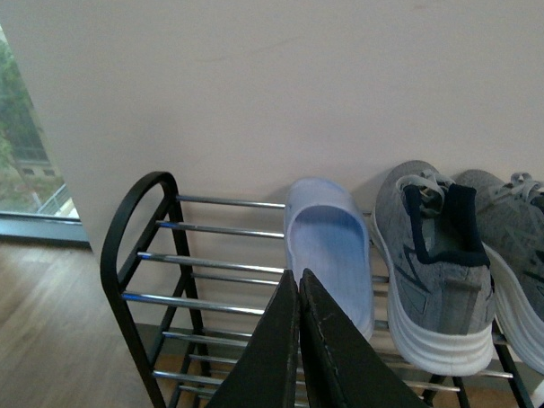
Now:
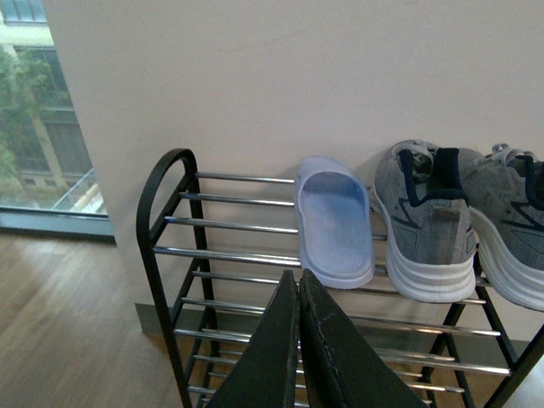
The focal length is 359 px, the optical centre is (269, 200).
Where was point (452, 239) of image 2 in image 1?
[469, 310]
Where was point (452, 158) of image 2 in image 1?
[468, 200]
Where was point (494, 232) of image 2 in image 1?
[514, 283]
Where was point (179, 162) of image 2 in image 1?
[157, 186]
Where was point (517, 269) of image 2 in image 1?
[543, 334]
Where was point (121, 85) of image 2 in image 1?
[89, 99]
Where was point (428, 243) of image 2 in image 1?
[440, 311]
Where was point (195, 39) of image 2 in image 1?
[169, 49]
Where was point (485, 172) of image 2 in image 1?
[503, 207]
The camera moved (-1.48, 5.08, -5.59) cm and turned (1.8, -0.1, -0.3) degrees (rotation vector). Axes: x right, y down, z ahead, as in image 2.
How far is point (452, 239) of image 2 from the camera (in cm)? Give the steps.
Match in image 1: (469, 310)
Lens distortion: small
With the camera's turn undone = (469, 310) rotated by (-1.8, 0.1, 0.3) degrees = (471, 324)
Parallax in y = 324 - 239 = 85 px
Pixels from centre = 324 - 200 = 124 px
Depth = (focal length × move down - pixels from centre × move ahead) / parallax = (359 × 5.08 - 124 × (-5.59)) / 85 = (1823.72 - (-693.16)) / 85 = 2516.88 / 85 = 29.6 cm
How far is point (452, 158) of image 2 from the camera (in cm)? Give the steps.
Match in image 1: (468, 200)
Lens distortion: small
With the camera's turn undone = (468, 200) rotated by (-1.8, 0.1, 0.3) degrees = (469, 212)
Parallax in y = 212 - 158 = 54 px
Pixels from centre = 212 - 200 = 12 px
Depth = (focal length × move down - pixels from centre × move ahead) / parallax = (359 × 5.08 - 12 × (-5.59)) / 54 = (1823.72 - (-67.08)) / 54 = 1890.8 / 54 = 35.0 cm
